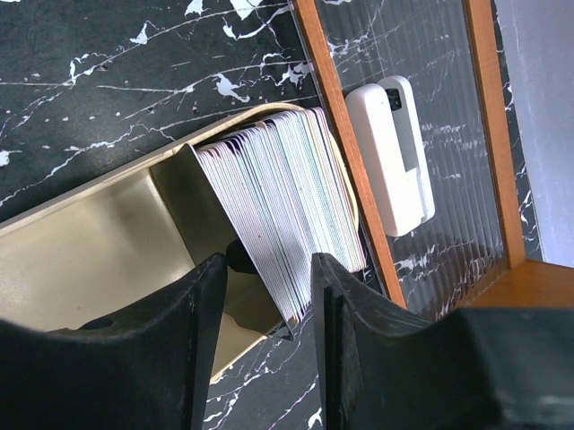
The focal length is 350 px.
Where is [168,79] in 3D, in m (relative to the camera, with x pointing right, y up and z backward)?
(-0.060, 0.070, -0.176)

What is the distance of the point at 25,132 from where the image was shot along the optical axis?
0.148m

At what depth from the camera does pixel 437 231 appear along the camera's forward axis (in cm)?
31.1

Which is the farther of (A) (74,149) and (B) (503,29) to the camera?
(B) (503,29)

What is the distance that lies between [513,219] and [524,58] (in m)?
0.165

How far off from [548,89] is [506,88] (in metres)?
0.068

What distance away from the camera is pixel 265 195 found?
5.89 inches

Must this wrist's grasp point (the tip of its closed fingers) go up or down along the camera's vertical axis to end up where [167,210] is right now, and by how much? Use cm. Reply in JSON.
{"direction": "up", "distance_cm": 2.1}

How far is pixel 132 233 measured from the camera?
171 millimetres

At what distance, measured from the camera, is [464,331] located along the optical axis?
0.035 m

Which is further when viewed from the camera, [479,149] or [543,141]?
[543,141]

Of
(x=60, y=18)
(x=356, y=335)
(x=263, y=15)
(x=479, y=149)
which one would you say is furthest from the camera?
(x=479, y=149)

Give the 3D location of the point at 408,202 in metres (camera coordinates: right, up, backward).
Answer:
(0.082, 0.011, -0.240)

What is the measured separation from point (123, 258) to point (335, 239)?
0.340ft

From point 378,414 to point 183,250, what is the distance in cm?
14.4

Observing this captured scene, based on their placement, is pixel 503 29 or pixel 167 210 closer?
pixel 167 210

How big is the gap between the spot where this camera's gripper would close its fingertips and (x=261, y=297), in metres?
0.023

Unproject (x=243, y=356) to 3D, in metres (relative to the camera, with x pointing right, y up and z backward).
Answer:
(-0.028, -0.087, -0.220)

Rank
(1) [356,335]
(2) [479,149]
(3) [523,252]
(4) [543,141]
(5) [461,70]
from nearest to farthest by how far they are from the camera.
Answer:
(1) [356,335], (5) [461,70], (2) [479,149], (3) [523,252], (4) [543,141]

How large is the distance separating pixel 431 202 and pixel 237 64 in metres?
0.161

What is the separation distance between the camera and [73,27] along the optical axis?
15.2 centimetres

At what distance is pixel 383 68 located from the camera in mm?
253

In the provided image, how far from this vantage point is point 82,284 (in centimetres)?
16.3

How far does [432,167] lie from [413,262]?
82 mm

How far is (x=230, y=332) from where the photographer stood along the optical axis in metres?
0.175

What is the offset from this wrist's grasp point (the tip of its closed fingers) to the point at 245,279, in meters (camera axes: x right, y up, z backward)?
(-0.011, -0.011, -0.014)

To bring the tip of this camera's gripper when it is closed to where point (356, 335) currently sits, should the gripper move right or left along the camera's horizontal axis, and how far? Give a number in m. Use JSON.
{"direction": "right", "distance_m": 0.021}
